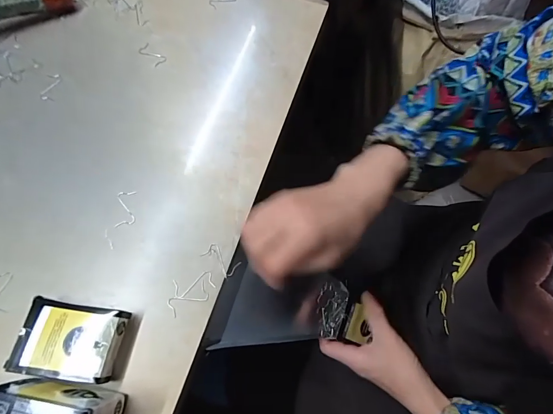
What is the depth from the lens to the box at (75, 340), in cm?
26.8
